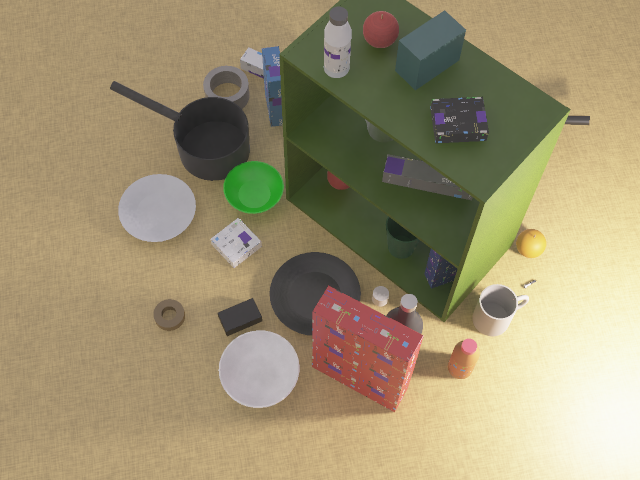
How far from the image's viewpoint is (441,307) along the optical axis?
200.9cm

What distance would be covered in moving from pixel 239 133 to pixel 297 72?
0.49m

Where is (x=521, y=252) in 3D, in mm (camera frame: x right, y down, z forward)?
(441, 27, 2046)

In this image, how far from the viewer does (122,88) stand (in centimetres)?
212.3

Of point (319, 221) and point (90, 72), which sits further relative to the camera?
point (90, 72)

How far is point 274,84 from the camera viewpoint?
207.6 cm

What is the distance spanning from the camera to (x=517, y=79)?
164.3 cm

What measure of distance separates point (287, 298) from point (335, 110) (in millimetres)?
417

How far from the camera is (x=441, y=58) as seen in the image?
5.265 ft

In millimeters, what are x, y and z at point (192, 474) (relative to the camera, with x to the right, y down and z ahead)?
(-253, 465, 1853)

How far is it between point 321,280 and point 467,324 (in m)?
0.33

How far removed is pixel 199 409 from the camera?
1913 millimetres

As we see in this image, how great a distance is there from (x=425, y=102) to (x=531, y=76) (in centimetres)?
77.4

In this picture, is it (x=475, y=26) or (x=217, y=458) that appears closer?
(x=217, y=458)

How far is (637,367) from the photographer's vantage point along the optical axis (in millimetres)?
1961

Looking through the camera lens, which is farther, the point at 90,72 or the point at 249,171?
the point at 90,72

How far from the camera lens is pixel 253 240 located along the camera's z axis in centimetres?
205.6
